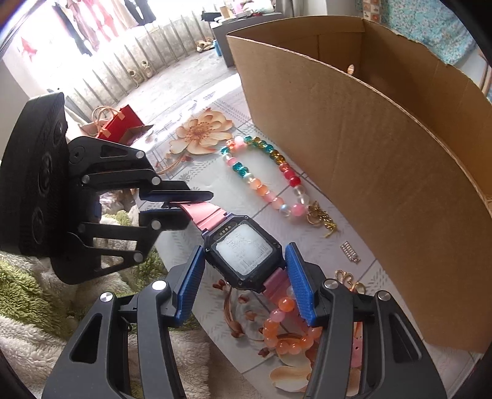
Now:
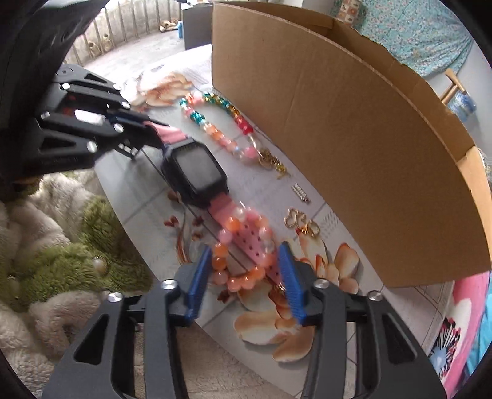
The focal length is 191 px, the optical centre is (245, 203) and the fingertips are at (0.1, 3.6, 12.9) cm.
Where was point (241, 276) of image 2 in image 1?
[282, 337]
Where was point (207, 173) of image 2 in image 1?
[254, 252]
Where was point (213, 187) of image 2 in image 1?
[265, 267]
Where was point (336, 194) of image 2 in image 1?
[387, 250]
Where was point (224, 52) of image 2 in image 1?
[254, 91]
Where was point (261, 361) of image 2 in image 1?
out of view
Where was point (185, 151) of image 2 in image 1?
[225, 234]
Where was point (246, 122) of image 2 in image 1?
[292, 171]
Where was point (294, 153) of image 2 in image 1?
[343, 206]
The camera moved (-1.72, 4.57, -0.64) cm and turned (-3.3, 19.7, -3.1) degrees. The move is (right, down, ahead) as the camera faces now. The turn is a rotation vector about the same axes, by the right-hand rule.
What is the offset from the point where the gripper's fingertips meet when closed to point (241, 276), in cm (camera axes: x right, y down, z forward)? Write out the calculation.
In image 1: (282, 337)
Lens distortion: too large to triangulate
Depth: about 13.3 cm
Right of the camera: about -0.3 cm
Down from the camera: about 5.4 cm
From the fingertips = (right, down, depth) - fingertips = (-0.3, 5.4, 13.3) - (0.1, 3.6, 12.9) = (-0.4, 1.8, 0.4) cm
Between the fingers? maybe
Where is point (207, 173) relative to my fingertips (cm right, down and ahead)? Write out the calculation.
In image 1: (254, 252)
Lens distortion: small
Without the rotation = (254, 252) rotated by (3.3, -19.7, 3.1) degrees = (184, 241)
Shift in y = 241 - 173 = 68 px
Pixels from centre = 241 - 203 = 38 px
Depth = (focal length * move down - pixels from centre * move ahead) / shift = (191 * 4.57 - 38 * (-0.64)) / 68 = (872.87 - (-24.32)) / 68 = 897.19 / 68 = 13.2 cm
Right of the camera = (x - centre x) * depth / focal length = (207 - 245) * 13.2 / 191 = -2.6 cm
Down from the camera = (y - centre y) * depth / focal length = (173 - 203) * 13.2 / 191 = -2.1 cm
From the fingertips = (right, down, depth) - fingertips = (-2.6, -2.1, 13.2) - (0.1, 3.6, 12.9) = (-2.7, -5.7, 0.3) cm
Between the fingers? no
